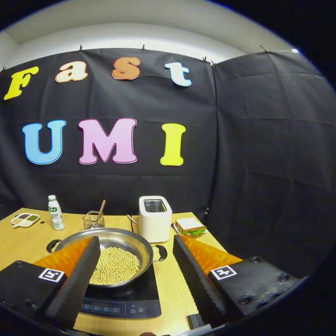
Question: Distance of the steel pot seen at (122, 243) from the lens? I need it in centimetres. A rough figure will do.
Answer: Roughly 44 centimetres from the viewpoint.

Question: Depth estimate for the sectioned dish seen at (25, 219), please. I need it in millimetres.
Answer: It's about 499 millimetres away.

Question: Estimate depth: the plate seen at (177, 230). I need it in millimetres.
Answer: The depth is 652 millimetres.

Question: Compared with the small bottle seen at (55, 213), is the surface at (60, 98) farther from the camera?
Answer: yes

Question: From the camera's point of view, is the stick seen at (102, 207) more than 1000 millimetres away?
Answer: no

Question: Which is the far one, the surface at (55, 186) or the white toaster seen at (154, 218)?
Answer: The surface at (55, 186), I'd say.

